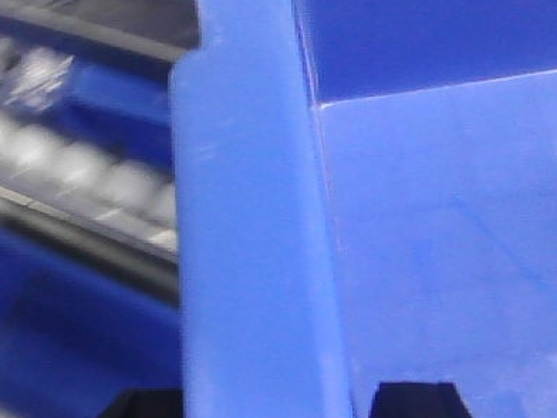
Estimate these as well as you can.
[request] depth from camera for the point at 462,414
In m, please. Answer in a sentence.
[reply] The distance from the camera to the point at 462,414 is 0.097 m.
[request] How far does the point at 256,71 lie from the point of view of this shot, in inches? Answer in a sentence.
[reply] The depth of the point at 256,71 is 5.0 in.
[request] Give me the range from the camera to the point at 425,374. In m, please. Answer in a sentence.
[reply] The point at 425,374 has a depth from the camera of 0.255 m.
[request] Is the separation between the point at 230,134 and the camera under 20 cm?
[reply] yes
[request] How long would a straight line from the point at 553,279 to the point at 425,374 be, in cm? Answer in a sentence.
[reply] The Euclidean distance from the point at 553,279 to the point at 425,374 measures 6.3 cm.
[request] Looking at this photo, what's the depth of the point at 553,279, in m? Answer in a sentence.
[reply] From where the picture was taken, the point at 553,279 is about 0.269 m away.
